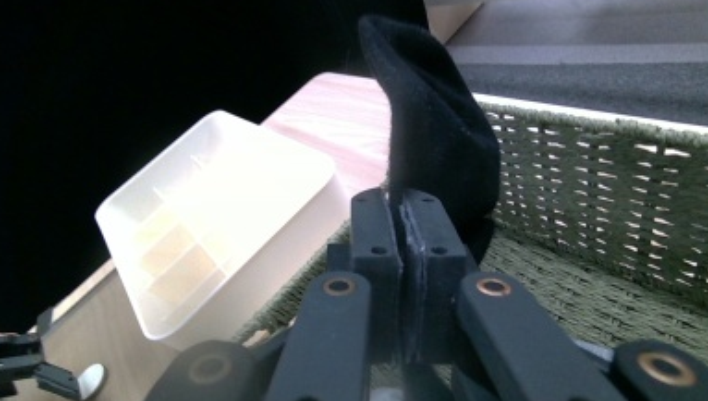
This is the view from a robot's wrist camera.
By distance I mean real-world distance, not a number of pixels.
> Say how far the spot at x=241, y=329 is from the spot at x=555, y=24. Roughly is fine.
I get 182 centimeters.
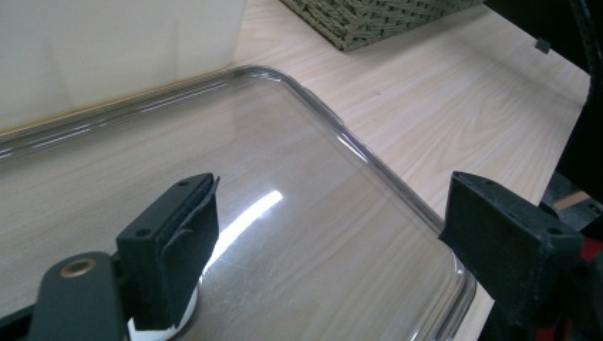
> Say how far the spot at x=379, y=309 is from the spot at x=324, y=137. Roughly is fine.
I get 11 centimeters.
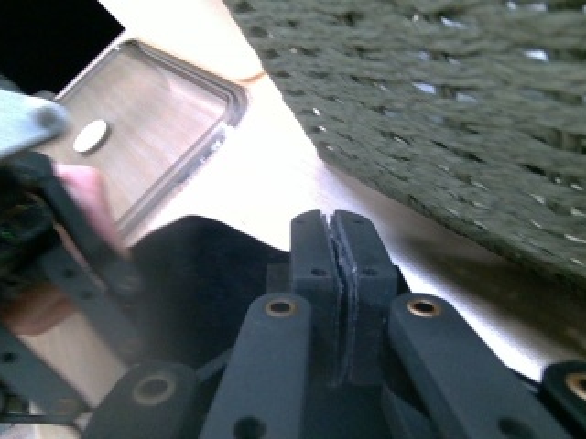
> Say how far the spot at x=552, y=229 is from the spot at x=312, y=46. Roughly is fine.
I get 9 centimeters.
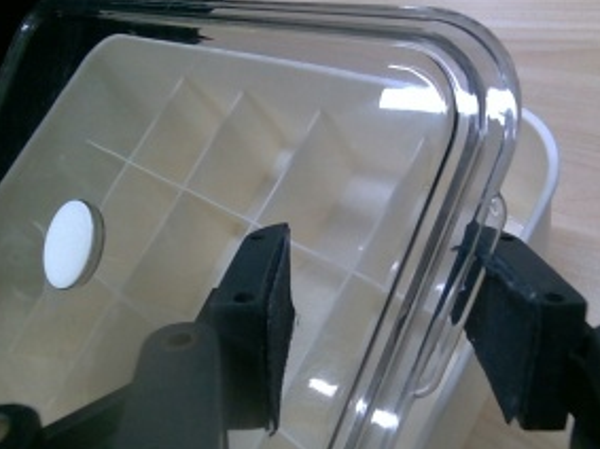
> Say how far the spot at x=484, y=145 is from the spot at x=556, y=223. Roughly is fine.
I get 12 centimeters.
